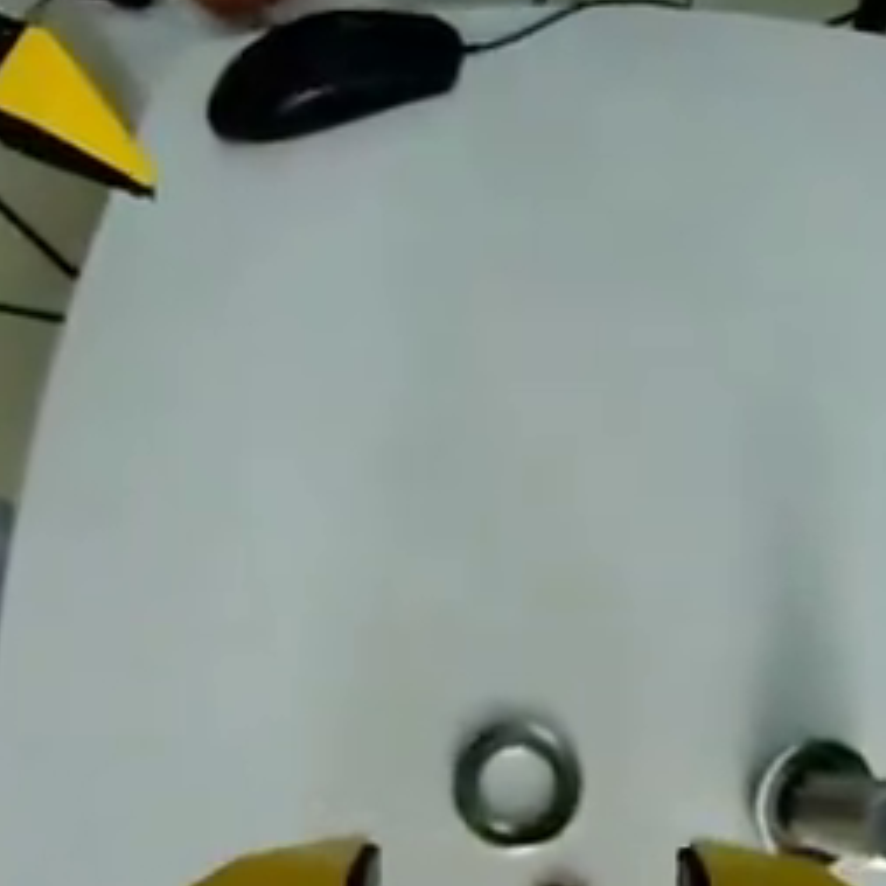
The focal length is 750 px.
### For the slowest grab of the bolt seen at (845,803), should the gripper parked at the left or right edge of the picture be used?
left

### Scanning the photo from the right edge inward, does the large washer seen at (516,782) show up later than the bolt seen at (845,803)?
yes

